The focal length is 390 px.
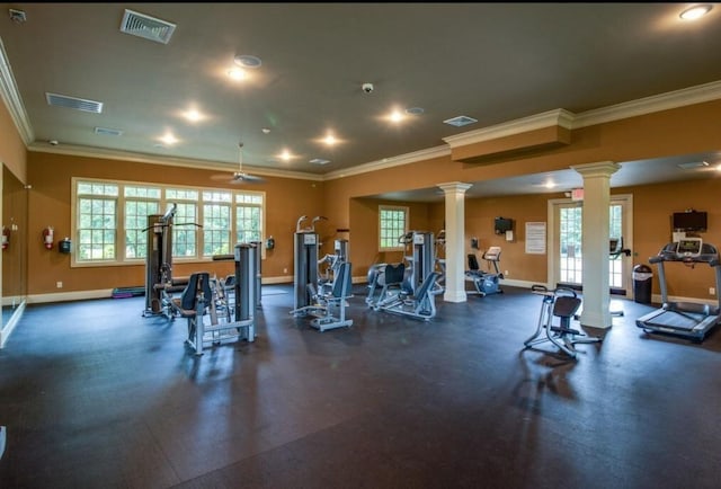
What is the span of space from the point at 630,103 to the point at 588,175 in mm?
1011

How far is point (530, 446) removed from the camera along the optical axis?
2.48m

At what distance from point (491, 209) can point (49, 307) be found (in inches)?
402

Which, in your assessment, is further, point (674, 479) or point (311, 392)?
point (311, 392)

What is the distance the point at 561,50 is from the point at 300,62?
2506 mm

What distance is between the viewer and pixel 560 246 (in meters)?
9.36

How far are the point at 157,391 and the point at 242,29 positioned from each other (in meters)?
3.19

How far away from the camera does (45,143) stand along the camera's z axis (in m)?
7.48

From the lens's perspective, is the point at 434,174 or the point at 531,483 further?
the point at 434,174

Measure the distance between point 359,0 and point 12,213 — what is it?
640 cm

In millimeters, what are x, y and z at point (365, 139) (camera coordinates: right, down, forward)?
(92, -1908, 7055)

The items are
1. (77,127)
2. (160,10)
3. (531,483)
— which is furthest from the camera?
(77,127)

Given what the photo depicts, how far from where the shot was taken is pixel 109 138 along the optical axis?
281 inches

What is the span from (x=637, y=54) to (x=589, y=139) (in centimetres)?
197

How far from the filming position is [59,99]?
5.07 m

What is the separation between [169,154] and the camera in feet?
28.1

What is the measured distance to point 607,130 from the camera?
5.38 meters

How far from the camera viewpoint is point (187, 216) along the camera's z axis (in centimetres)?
925

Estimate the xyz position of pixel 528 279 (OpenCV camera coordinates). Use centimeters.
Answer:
(431, 91, 996)

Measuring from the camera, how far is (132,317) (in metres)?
6.38

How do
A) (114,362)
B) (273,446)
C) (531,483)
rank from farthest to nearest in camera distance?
1. (114,362)
2. (273,446)
3. (531,483)

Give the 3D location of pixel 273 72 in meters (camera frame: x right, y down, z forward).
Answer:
(-0.94, -1.85, 4.18)

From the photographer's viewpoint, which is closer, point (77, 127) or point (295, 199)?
point (77, 127)
